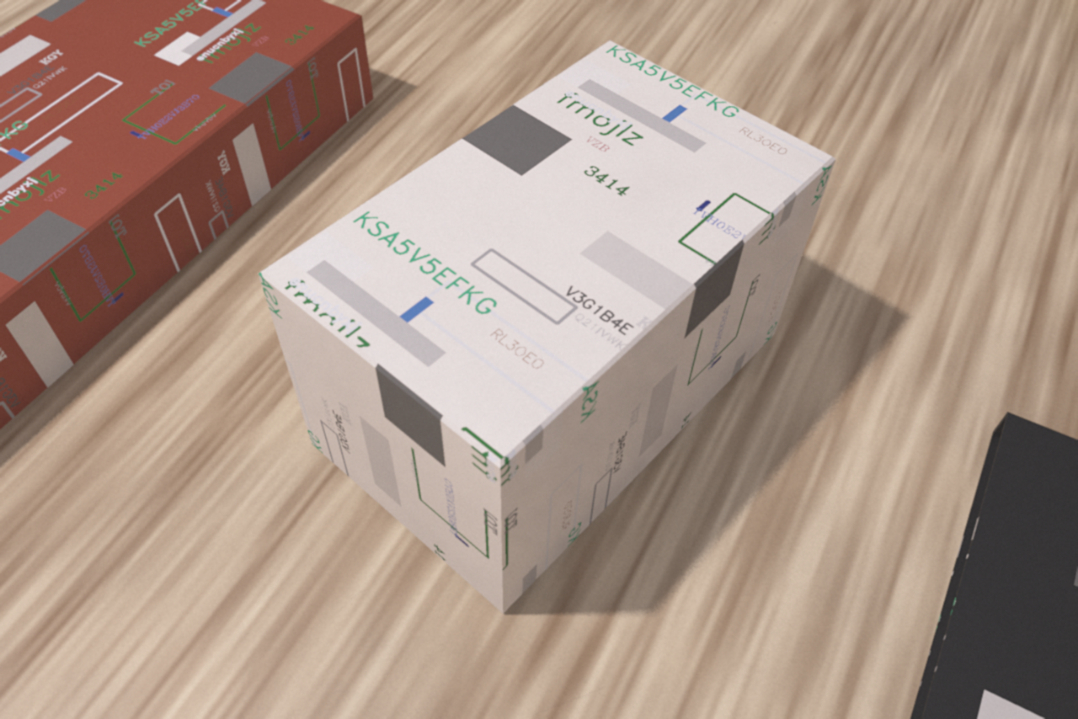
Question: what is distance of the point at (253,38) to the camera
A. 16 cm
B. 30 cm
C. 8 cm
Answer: B

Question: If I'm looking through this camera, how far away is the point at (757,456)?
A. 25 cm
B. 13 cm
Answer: A

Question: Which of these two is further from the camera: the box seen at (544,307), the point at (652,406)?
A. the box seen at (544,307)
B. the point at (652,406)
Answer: B

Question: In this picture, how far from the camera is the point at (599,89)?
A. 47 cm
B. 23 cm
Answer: B

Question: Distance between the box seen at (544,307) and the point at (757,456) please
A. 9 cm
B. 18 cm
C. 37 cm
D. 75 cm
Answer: A

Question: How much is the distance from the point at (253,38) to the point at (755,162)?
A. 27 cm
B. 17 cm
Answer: B

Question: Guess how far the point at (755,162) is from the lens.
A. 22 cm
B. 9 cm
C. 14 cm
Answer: A

